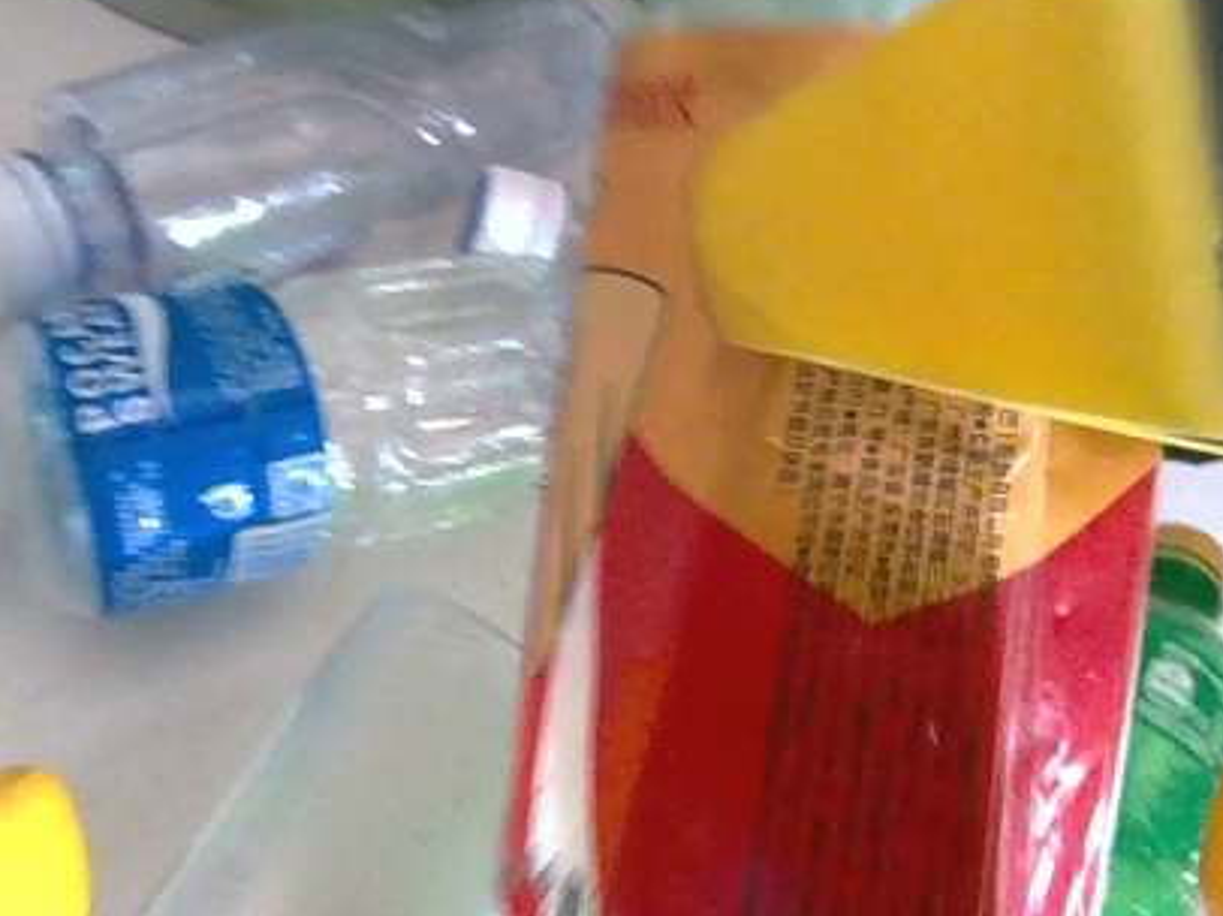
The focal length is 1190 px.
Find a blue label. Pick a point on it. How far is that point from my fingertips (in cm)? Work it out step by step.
Where the fingertips would meet: pixel (641, 827), depth ~ 9.4 cm
Blue label: pixel (188, 405), depth ~ 21.9 cm
Forward = object depth - fingertip depth = 21.9 - 9.4 = 12.5 cm
Right of the fingertips ~ -8.2 cm
Down from the fingertips ~ -3.1 cm
Distance = sqrt(forward**2 + right**2 + down**2) = sqrt(12.5**2 + (-8.2)**2 + (-3.1)**2) = 15.3 cm
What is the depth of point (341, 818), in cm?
20.4
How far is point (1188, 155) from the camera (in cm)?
6.9
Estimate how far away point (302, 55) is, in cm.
28.8
